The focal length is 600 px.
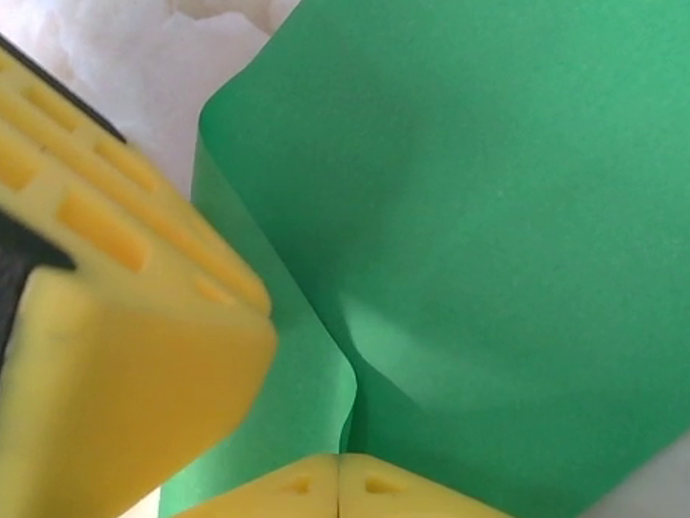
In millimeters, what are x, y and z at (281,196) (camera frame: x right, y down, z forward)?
(-12, -12, 112)

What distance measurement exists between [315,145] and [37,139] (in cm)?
5.1

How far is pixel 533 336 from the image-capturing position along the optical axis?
0.290ft

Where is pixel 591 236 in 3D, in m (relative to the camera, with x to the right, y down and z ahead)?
(0.035, -0.003, 0.085)

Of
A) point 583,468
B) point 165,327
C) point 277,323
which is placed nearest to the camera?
point 165,327

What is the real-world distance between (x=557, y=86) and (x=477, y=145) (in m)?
0.014

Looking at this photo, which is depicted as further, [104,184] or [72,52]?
[72,52]

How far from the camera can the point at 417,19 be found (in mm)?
101

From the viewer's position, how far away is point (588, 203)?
0.086 meters

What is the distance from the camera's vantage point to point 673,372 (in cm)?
8.0

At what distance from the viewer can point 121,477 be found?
69 millimetres

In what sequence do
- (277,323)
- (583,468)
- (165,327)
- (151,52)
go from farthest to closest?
(151,52)
(277,323)
(583,468)
(165,327)

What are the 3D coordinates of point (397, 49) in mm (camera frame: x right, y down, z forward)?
(9, -36, 102)

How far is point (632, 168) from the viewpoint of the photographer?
83 millimetres

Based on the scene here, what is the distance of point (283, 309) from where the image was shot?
0.109 meters

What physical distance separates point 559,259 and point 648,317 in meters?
0.014

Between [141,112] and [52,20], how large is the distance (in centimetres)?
4.5

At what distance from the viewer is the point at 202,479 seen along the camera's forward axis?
115mm

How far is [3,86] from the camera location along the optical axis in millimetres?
72

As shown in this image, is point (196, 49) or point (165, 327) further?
point (196, 49)

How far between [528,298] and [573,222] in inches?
0.50

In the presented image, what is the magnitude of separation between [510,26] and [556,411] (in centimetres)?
5.9
